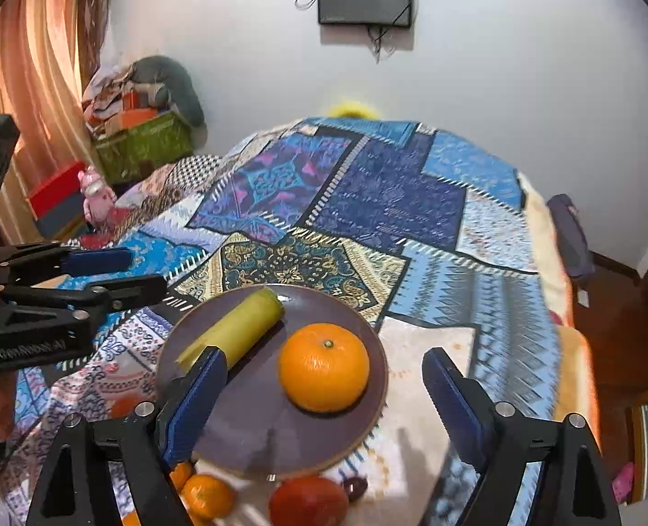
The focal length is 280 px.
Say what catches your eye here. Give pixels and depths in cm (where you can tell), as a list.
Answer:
- red fruit (308,508): 11.1 cm
- small orange (207,497): 12.2 cm
- curtain (34,91)
- brown plate (249,432): 17.8 cm
- banana (239,328): 22.2 cm

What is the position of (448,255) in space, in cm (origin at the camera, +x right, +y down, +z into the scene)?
(16.2, -1.2, 34.4)

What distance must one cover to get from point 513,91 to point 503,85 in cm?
5.5

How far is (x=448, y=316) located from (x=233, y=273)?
9.49 inches

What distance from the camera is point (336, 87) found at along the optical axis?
45.17 inches

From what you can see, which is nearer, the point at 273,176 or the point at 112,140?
the point at 273,176

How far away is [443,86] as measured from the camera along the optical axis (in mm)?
996

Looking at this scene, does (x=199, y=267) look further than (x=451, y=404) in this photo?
Yes

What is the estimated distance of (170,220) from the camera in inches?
17.68

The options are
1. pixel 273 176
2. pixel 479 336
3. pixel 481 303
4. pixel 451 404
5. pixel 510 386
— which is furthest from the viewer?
pixel 273 176

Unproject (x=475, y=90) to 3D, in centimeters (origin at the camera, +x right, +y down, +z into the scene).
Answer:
(67.0, -78.2, 95.2)

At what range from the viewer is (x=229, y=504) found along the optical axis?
128 mm

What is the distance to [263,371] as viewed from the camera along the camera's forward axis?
0.225 meters

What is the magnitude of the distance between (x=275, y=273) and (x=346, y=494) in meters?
0.254

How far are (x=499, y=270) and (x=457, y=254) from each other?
62mm

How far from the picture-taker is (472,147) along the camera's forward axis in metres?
0.504

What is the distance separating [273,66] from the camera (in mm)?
1135

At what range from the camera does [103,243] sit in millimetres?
673
